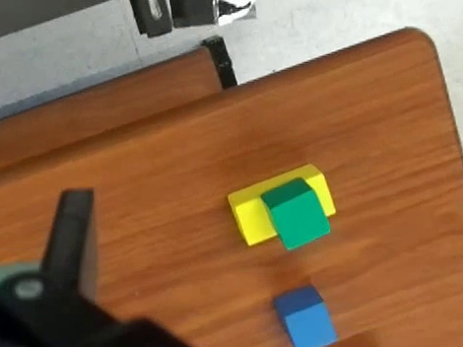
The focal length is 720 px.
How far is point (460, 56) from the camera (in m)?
1.262
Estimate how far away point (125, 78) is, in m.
0.746
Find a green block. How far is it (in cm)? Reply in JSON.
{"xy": [293, 204], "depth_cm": 43.1}
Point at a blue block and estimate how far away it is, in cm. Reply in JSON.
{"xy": [301, 308], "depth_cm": 48.2}
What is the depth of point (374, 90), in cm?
48.1
